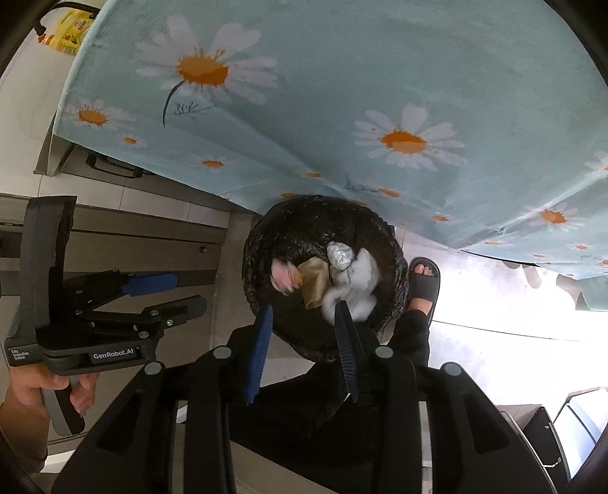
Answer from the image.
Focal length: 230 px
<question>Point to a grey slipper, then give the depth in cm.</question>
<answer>424,281, 68.7cm</answer>
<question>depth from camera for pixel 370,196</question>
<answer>24.1cm.</answer>
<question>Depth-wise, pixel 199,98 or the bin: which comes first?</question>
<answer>Pixel 199,98.</answer>
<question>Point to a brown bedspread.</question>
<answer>I don't see a brown bedspread.</answer>
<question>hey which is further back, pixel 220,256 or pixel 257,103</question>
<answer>Pixel 220,256.</answer>
